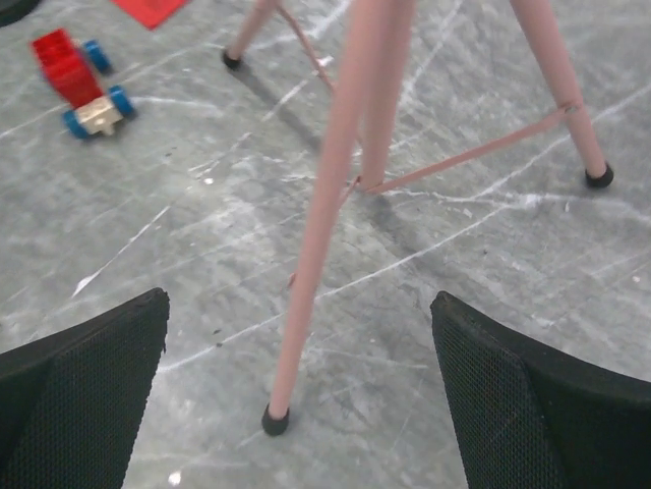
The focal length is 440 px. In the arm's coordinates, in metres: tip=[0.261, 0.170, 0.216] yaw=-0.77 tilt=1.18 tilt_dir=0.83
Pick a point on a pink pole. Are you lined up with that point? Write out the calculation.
Pink pole: pixel (382, 102)
Where the gripper would land if it went straight down: (326, 346)
Gap right in the image ~ 0.039 m
Gap up in the image ~ 0.122 m
Image right, in the arm's axes = (cos(yaw), sin(yaw)) = (cos(-0.77), sin(-0.77)) = (0.718, -0.696)
Image up, in the arm's axes = (-sin(yaw), cos(yaw)) = (0.696, 0.718)
Move = gap right * image right + gap up * image up = 0.039 * (0.718, -0.696) + 0.122 * (0.696, 0.718) = (0.113, 0.060) m
New position = tip + move = (0.261, 0.170) + (0.113, 0.060) = (0.374, 0.230) m
Length of the move = sqrt(0.113**2 + 0.060**2) = 0.128 m
Lined up (within 0.02 m)? 0.128 >= 0.02, so no
